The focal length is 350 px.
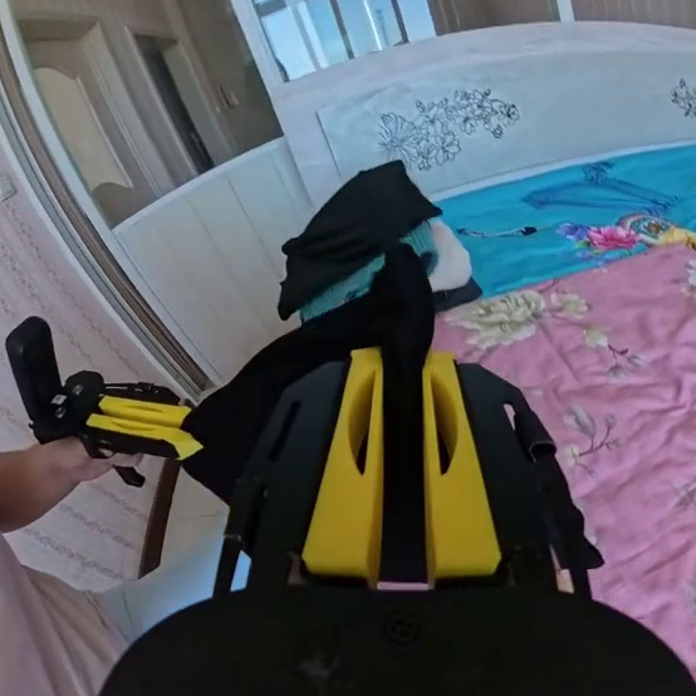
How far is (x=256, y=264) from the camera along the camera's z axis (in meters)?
1.281

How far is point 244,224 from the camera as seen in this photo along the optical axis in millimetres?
1184

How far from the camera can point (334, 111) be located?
846 millimetres

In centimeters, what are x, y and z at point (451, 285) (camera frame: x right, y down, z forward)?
(19.0, -11.6, 62.5)

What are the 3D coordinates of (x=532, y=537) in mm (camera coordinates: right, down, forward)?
(35, 37, 57)

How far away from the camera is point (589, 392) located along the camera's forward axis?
40.3cm

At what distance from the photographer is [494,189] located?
0.918m

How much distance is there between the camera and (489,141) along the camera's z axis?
0.858 metres

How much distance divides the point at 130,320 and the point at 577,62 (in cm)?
190.3

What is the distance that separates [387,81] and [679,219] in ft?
2.746

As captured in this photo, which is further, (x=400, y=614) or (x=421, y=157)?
(x=421, y=157)

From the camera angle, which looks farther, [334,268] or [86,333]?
[86,333]

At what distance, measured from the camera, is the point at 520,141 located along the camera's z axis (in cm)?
85.1

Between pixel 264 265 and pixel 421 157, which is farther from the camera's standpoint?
pixel 264 265

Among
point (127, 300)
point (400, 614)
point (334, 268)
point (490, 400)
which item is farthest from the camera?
point (127, 300)

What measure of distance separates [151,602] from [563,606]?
0.530 m

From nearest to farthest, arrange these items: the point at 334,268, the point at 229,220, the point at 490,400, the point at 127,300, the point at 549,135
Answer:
the point at 490,400, the point at 334,268, the point at 549,135, the point at 229,220, the point at 127,300

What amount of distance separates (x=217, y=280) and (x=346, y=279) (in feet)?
2.995

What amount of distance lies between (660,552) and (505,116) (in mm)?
1064

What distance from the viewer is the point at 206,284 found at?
132.6 centimetres

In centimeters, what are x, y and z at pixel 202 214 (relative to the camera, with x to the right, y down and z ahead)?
(-52.3, -46.5, 115.6)

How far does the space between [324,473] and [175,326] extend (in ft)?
5.121

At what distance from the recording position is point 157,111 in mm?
1942
